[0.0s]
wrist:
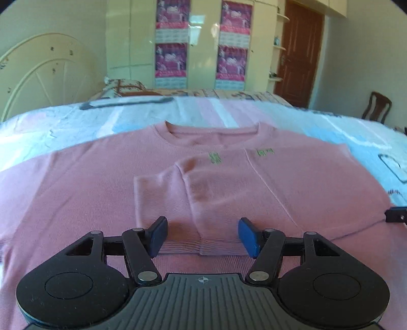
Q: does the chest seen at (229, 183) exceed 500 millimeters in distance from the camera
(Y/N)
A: N.
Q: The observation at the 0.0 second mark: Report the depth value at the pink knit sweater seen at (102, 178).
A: 197 millimeters.
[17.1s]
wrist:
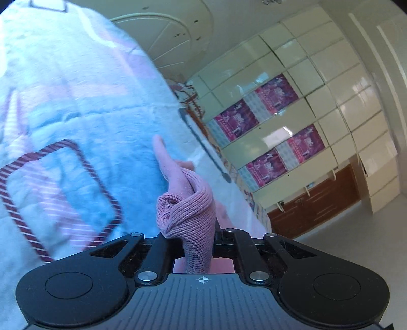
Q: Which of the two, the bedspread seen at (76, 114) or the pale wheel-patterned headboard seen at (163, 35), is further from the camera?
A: The pale wheel-patterned headboard.
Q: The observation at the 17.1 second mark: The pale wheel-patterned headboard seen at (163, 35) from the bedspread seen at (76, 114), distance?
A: 1120 millimeters.
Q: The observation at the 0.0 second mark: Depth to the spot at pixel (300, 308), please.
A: 41 millimeters.
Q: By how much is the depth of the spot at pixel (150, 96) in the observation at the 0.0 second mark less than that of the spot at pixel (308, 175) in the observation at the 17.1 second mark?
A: 1920 millimeters.
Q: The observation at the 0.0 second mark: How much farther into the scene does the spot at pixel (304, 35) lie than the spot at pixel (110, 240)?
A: 2113 millimeters.
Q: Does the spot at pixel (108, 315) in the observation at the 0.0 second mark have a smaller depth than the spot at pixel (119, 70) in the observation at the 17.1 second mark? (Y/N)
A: Y.
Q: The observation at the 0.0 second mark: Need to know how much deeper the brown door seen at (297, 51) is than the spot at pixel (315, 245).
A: 2318 millimeters.
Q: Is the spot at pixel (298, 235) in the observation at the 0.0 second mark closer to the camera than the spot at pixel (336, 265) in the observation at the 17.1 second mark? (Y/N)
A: N.
